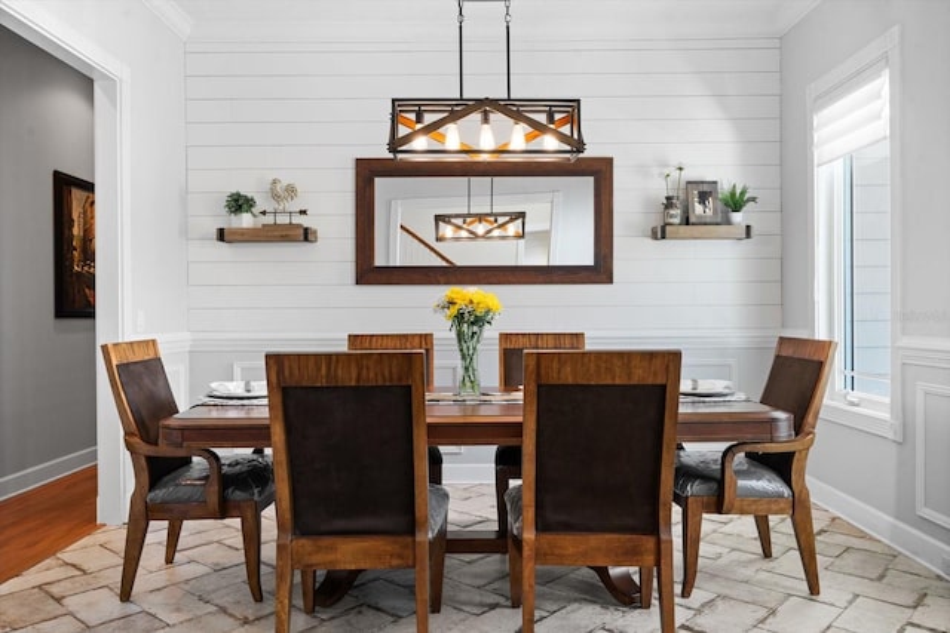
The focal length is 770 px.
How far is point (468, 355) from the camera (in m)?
3.035
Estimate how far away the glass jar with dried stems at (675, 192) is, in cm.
468.8
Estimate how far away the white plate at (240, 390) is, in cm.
302.0
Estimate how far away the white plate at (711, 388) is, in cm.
293.0
